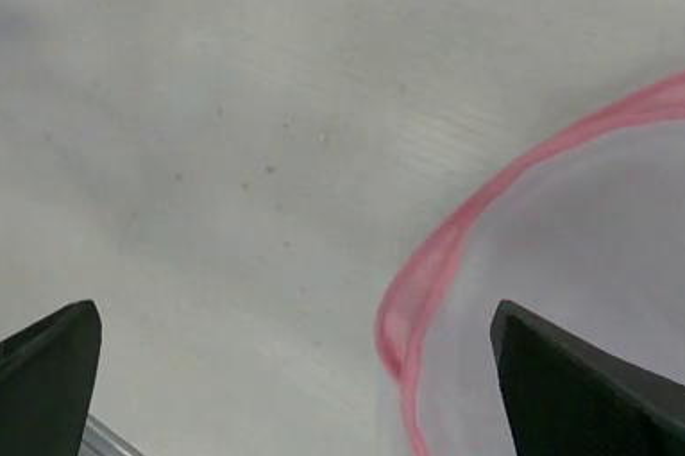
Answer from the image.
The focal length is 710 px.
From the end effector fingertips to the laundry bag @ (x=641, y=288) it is 0.134m.
